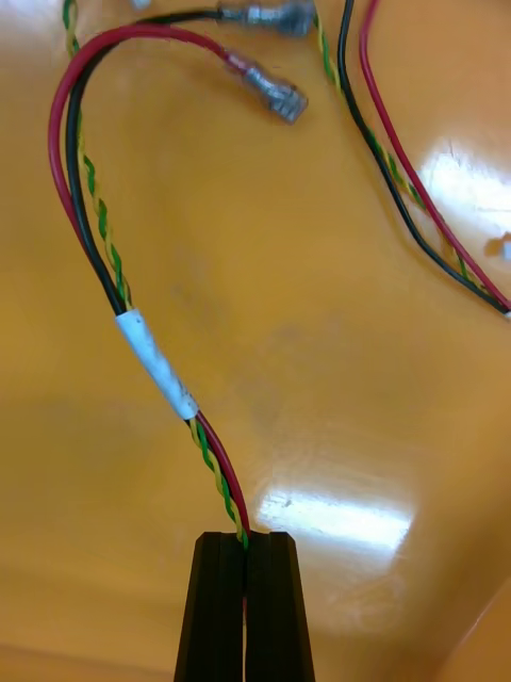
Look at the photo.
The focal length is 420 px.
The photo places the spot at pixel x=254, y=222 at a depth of 0.11 m.
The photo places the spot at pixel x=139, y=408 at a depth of 0.13 m.
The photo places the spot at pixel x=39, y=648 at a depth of 0.16 m.
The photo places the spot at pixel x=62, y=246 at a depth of 0.11 m.
